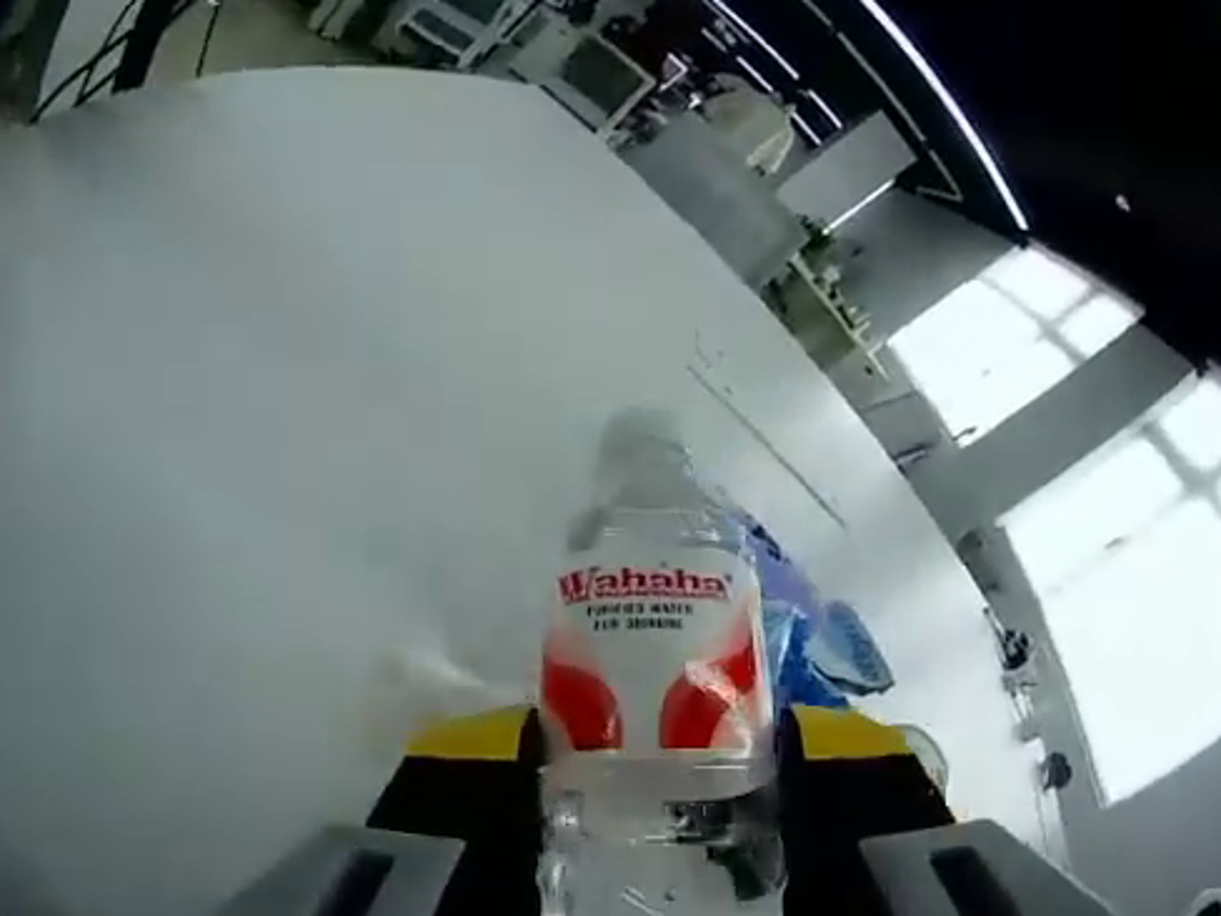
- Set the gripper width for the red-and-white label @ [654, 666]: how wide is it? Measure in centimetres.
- 4 cm.
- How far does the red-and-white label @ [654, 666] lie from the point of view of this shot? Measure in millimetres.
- 95 mm.
